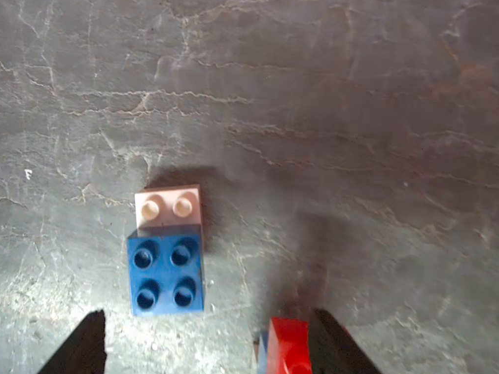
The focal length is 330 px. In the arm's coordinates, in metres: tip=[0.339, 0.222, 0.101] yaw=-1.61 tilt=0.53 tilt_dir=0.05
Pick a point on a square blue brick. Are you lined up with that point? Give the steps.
Square blue brick: at (163, 251)
Going straight down, the gripper lands at: (212, 255)
Error right in the picture ≈ -0.020 m
Error up in the picture ≈ 0.011 m
Picture right, in the arm's axes = (cos(yaw), sin(yaw)) = (cos(-1.61), sin(-1.61)) = (-0.039, -0.999)
Picture up, in the arm's axes = (-sin(yaw), cos(yaw)) = (0.999, -0.039)
Move = error right × picture right + error up × picture up = -0.020 × (-0.039, -0.999) + 0.011 × (0.999, -0.039) = (0.012, 0.020) m
Goal = tip + move = (0.339, 0.222) + (0.012, 0.020) = (0.351, 0.242) m
Length of the move = √(0.012² + 0.020²) = 0.023 m
Lined up (within 0.02 m)? 0.023 ≥ 0.02, so no
